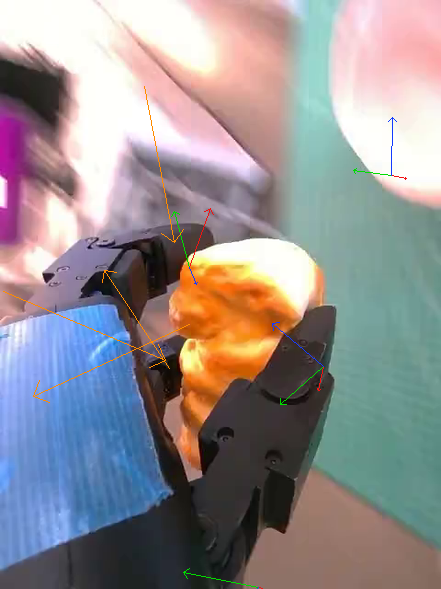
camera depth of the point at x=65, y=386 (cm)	6.3
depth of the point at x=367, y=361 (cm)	32.5
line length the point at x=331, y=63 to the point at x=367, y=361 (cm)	31.9
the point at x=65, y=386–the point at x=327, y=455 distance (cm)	35.1
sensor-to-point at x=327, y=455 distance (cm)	35.6
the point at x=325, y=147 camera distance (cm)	38.9
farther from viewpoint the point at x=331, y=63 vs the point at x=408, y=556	point at x=331, y=63
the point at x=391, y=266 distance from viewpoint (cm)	31.1
